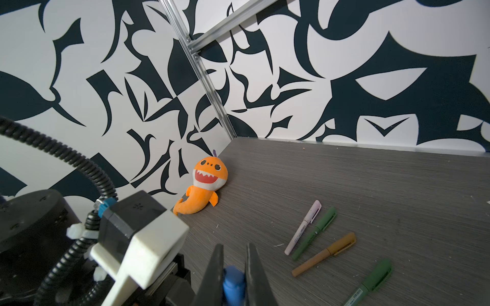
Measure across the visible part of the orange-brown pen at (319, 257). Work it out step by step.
Physical span ≈ 13.7 cm
Endpoints: (292, 275), (355, 236)
Span in pixels = √((355 − 292)² + (275 − 236)²) = 74 px
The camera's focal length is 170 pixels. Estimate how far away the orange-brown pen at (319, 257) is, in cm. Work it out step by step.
Distance from the camera = focal length × physical span / span in pixels = 170 × 13.7 / 74 = 31.5 cm
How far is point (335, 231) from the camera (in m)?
0.353
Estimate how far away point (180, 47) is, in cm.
68.4
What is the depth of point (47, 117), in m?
0.462
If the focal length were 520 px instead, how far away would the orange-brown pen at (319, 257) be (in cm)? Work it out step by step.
Distance from the camera = focal length × physical span / span in pixels = 520 × 13.7 / 74 = 96.3 cm
